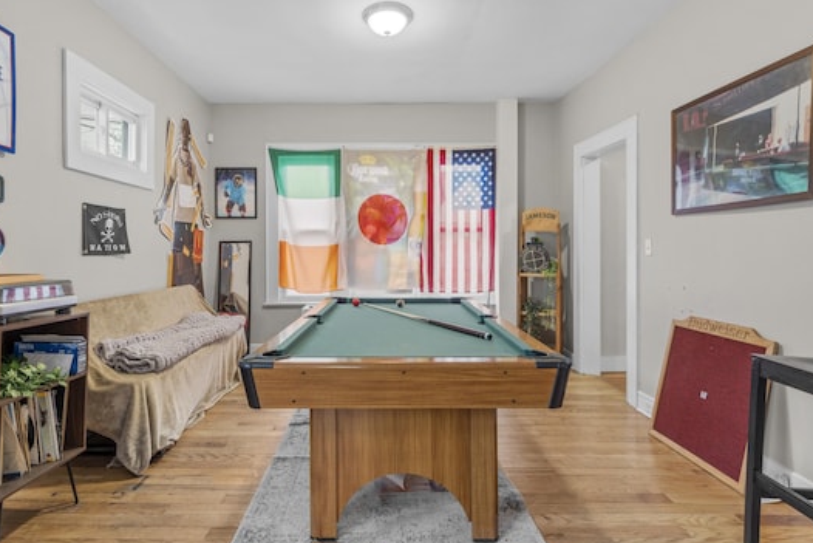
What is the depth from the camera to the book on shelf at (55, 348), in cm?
198.1
